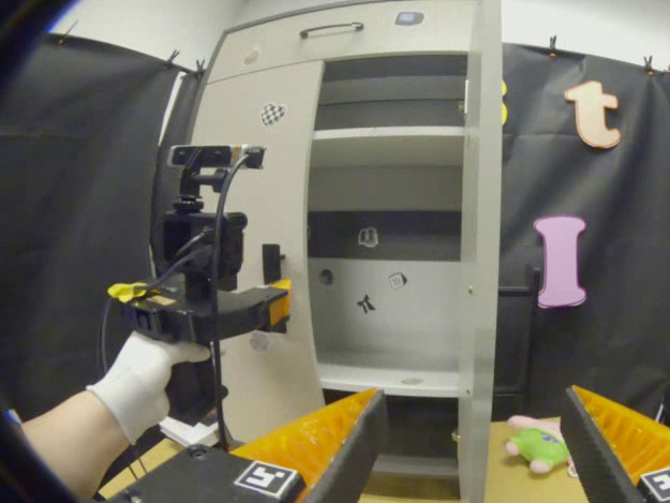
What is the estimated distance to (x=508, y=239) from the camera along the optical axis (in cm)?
90.7

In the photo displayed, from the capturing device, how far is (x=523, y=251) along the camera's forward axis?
2.930 feet

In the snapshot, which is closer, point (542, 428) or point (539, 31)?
point (542, 428)

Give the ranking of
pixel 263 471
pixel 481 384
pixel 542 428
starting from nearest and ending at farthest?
1. pixel 263 471
2. pixel 481 384
3. pixel 542 428

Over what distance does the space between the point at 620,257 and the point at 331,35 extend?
1057mm

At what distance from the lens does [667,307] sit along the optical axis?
28.22 inches

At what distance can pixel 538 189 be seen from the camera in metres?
0.866

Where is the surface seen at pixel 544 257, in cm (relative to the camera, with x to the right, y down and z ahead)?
(60.8, 1.9, 87.3)

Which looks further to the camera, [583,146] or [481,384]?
[583,146]

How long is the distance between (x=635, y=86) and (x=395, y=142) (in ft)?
3.372

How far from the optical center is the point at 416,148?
0.560 meters

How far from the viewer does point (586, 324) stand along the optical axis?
84.6 centimetres

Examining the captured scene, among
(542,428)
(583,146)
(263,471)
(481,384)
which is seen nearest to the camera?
(263,471)

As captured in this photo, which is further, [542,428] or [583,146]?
[583,146]

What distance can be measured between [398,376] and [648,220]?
949mm

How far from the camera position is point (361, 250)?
2.859 feet

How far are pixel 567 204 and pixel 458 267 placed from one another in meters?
0.443

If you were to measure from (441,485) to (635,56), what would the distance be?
5.671 feet

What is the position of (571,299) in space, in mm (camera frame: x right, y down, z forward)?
(698, 168, 840)

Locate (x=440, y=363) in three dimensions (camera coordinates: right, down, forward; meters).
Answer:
(0.226, 0.291, 0.721)

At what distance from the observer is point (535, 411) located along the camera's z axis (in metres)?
0.926

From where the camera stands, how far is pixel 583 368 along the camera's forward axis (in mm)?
859

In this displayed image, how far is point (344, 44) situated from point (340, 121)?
311mm
